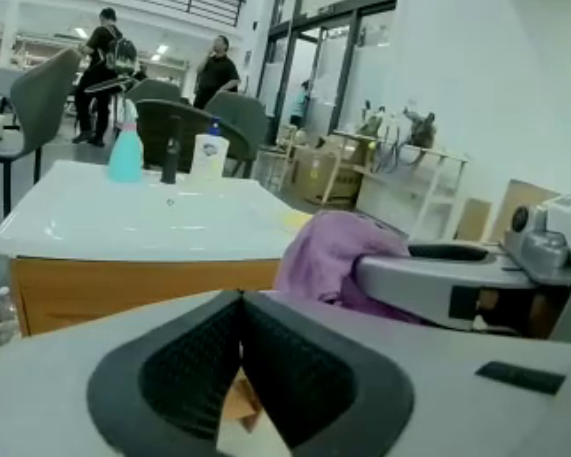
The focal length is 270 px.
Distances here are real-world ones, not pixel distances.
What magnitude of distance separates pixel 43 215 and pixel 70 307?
15.7cm

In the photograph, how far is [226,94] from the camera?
1459 mm

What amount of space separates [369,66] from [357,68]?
224mm

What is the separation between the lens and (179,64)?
4.721 m

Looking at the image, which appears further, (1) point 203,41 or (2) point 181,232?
(1) point 203,41

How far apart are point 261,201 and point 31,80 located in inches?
32.67

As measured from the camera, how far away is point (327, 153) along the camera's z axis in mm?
2721

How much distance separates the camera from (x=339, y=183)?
2796 millimetres

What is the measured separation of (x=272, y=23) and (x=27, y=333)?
617.0cm

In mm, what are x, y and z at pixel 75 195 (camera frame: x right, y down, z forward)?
(-412, -46, 431)

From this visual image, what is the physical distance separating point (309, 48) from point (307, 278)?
15.849 feet

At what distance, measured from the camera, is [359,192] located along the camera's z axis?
9.772 ft

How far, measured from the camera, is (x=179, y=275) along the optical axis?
0.423 m

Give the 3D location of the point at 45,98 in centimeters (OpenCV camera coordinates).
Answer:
(-78.8, -39.1, 59.0)

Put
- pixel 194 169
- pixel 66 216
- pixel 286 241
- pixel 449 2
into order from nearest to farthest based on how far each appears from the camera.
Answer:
pixel 66 216, pixel 286 241, pixel 194 169, pixel 449 2

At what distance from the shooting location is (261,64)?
485.2 centimetres

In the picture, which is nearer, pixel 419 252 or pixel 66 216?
pixel 419 252

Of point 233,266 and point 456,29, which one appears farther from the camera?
point 456,29

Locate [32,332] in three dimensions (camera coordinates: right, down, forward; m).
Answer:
(-0.398, 0.201, 0.330)

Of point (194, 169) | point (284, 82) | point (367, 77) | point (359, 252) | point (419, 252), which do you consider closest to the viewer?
point (359, 252)

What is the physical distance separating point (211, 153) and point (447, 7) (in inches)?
113.15

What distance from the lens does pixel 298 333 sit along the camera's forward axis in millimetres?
83

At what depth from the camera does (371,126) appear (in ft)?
6.917
